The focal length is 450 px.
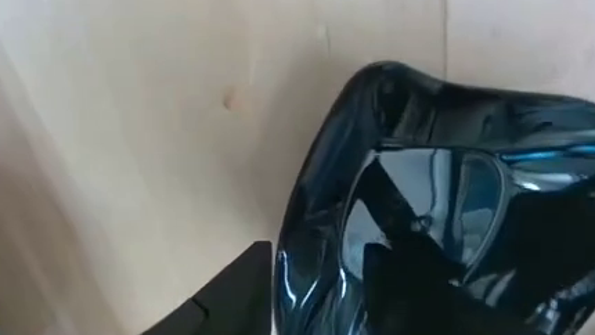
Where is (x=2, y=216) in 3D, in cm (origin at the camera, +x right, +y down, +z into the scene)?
(-7.3, 1.2, 10.6)

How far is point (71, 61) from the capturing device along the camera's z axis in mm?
92

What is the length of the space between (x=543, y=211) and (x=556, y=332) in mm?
32

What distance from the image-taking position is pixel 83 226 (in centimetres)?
11.1

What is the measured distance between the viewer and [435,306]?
73 mm

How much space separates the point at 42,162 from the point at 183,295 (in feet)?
0.172

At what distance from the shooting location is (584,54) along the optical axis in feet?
0.353

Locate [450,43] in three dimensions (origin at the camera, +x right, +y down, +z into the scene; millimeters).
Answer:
(33, -27, 102)

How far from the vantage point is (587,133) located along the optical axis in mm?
87

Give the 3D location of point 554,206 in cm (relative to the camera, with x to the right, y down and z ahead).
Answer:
(5.1, 0.8, 9.2)

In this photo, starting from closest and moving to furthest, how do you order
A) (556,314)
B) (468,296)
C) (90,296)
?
(468,296) → (556,314) → (90,296)

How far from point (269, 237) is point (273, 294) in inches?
0.91

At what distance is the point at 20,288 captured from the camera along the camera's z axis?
11.7cm

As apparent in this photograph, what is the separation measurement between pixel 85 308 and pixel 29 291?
0.050 ft

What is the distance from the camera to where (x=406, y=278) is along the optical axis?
0.085m

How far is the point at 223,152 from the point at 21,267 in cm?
6.4

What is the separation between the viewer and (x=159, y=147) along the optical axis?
0.104 metres

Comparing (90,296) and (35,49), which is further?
(90,296)

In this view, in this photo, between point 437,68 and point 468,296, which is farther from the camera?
point 437,68

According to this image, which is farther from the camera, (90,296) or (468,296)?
(90,296)

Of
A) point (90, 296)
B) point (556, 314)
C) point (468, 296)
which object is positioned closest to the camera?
point (468, 296)

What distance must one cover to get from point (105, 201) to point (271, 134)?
4.4cm

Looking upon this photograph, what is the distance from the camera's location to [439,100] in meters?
0.085
